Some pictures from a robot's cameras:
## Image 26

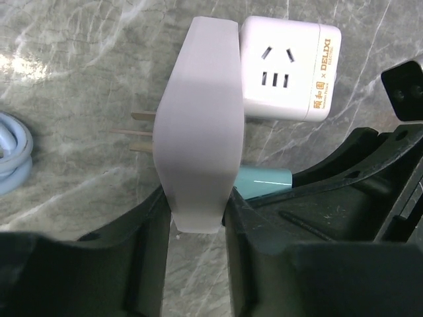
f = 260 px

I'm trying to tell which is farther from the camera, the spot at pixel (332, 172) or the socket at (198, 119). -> the spot at pixel (332, 172)
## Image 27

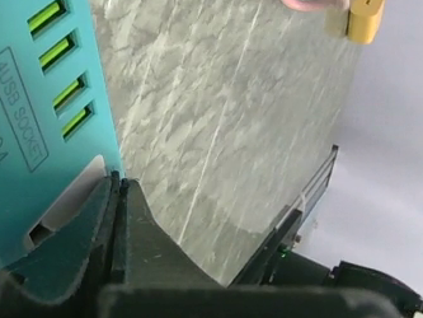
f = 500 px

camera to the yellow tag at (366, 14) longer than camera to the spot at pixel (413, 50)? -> no
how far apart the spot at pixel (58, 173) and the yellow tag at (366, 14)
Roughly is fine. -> roughly 48 cm
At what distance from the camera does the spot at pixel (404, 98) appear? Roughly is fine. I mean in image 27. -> roughly 73 cm
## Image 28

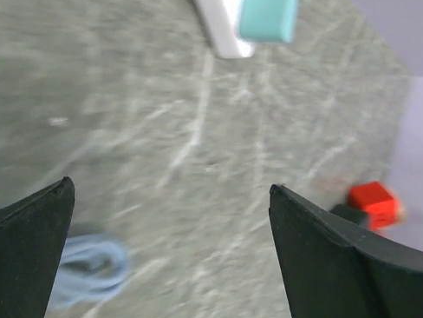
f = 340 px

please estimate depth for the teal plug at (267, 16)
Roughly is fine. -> roughly 30 cm
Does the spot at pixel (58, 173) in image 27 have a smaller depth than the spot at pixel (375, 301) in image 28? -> no
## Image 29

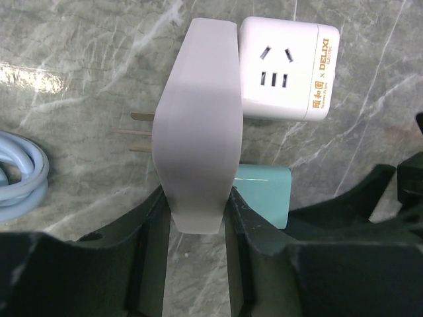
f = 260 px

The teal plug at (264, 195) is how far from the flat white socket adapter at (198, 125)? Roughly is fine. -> roughly 9 cm
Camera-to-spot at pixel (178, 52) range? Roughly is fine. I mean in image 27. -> roughly 23 cm
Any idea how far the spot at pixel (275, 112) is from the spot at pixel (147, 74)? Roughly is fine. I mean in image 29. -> roughly 9 cm
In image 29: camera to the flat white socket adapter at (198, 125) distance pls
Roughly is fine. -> roughly 9 cm
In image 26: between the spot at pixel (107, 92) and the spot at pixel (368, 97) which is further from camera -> the spot at pixel (368, 97)
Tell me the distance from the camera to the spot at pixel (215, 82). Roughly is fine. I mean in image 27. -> roughly 28 cm
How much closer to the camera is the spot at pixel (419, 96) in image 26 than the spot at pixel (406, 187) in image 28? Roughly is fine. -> 64 cm
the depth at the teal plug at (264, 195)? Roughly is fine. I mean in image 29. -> roughly 16 cm
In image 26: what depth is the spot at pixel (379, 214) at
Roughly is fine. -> roughly 14 cm
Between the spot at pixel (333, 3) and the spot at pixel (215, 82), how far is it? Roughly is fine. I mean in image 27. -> roughly 9 cm
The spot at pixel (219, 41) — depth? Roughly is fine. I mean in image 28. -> roughly 33 cm
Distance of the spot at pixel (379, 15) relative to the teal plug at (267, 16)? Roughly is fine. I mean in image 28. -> roughly 36 cm
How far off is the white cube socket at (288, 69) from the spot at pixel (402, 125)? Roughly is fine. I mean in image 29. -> roughly 28 cm
